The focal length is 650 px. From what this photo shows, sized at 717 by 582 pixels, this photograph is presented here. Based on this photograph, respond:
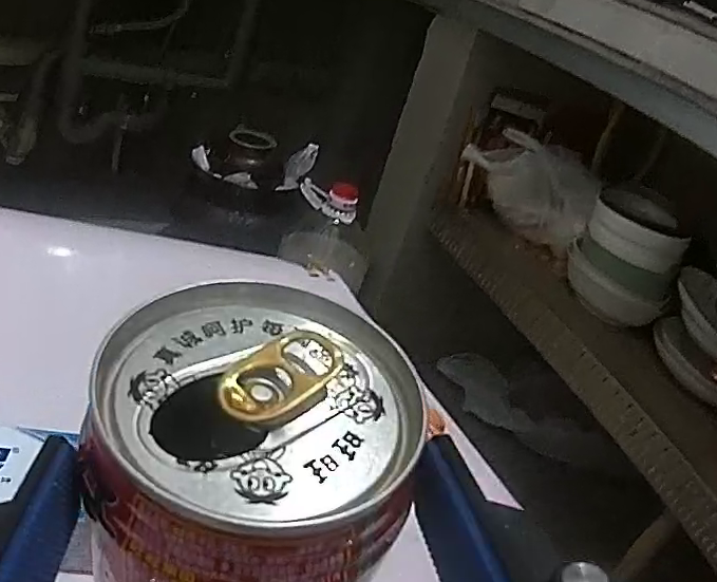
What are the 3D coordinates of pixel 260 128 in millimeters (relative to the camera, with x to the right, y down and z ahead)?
(-222, -379, 1468)

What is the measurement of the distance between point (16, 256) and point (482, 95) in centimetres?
80.9

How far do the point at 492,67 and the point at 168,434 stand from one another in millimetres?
998

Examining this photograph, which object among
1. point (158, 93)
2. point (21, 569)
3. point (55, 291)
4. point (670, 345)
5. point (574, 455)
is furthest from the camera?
point (158, 93)

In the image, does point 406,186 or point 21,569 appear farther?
point 406,186

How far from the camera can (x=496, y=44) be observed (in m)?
0.974

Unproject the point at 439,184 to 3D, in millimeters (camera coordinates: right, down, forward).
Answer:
(139, -177, 1076)

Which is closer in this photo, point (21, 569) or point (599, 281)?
point (21, 569)

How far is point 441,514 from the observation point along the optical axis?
0.104 meters

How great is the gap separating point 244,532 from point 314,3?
1.429 meters

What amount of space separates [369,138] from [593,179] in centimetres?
70.2

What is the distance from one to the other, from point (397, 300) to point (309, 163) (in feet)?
1.047

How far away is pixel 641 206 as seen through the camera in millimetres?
884

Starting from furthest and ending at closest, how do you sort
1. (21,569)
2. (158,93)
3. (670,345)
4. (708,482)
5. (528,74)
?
(158,93) → (528,74) → (670,345) → (708,482) → (21,569)

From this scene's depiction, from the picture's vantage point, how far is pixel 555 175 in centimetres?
98.8

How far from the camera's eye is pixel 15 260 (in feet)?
1.280

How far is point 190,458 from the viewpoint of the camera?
0.099 metres

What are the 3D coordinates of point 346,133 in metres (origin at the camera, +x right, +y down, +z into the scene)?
(-0.022, -0.385, 1.570)

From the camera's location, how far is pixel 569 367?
84.8 cm

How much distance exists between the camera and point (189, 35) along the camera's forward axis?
128.4cm

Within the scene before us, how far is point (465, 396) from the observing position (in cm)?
126.0

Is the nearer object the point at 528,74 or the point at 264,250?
the point at 528,74

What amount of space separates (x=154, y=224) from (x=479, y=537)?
4.725ft
